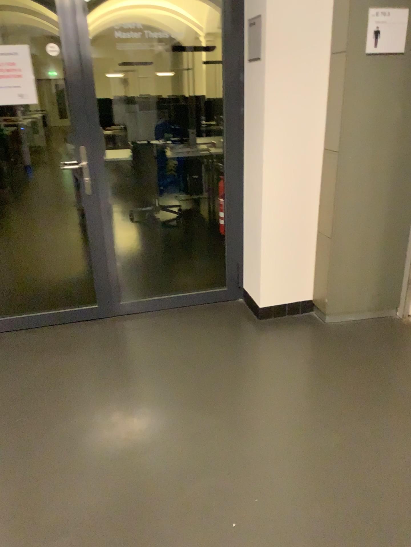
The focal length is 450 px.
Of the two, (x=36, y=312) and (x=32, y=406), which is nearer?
(x=32, y=406)

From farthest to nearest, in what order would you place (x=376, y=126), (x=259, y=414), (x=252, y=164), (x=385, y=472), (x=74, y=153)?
(x=252, y=164), (x=74, y=153), (x=376, y=126), (x=259, y=414), (x=385, y=472)

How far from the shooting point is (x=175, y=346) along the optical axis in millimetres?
2656

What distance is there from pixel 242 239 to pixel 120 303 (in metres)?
0.94

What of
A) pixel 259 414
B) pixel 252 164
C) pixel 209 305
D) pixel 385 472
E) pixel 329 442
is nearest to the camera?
pixel 385 472

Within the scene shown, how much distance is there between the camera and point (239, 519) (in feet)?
5.25

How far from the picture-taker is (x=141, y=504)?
5.46ft

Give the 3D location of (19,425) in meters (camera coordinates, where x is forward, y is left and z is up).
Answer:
(2.07, 0.85, -0.72)

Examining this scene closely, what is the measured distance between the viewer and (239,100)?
2771 mm

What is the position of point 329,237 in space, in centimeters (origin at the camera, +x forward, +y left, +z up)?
(269, -75, 18)

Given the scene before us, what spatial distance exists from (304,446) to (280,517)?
13.9 inches

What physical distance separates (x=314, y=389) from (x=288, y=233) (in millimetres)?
1001

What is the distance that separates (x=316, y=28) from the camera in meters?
2.42

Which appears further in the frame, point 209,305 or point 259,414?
point 209,305

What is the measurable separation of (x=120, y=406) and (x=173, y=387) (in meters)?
0.29

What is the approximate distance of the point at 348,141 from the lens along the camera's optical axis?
2484mm

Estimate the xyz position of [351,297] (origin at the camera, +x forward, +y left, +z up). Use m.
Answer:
(2.88, -0.93, -0.19)

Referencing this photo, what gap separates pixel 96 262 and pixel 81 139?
78 centimetres

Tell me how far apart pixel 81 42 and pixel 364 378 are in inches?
91.8

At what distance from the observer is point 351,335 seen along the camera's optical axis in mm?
2695

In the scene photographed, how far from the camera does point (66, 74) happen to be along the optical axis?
8.25 ft

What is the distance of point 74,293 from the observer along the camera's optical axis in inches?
130

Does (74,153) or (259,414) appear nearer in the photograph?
(259,414)
